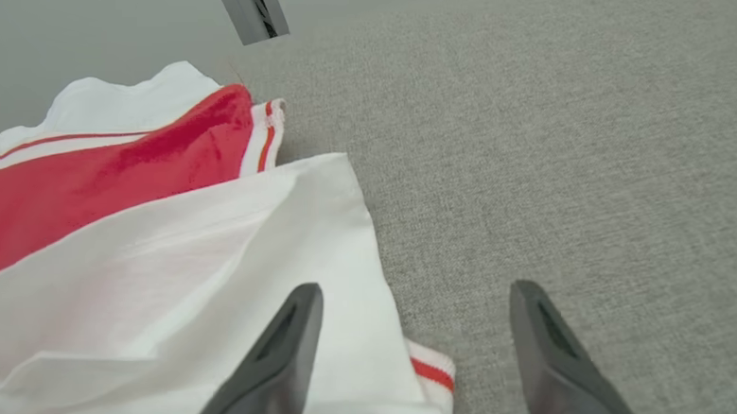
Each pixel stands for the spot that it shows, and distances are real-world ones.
(1) The spot at pixel (687, 54) and the spot at pixel (472, 178): distance?
Solution: I get 12.8 centimetres.
(2) The spot at pixel (724, 276) and the spot at pixel (387, 195): distance?
Solution: I get 11.2 centimetres.
(3) The spot at pixel (560, 225) and the spot at pixel (687, 218): distance?
Solution: I get 3.9 centimetres.
(4) Estimate how far from the lens the spot at pixel (724, 276) is.
Solution: The depth is 12.3 centimetres.
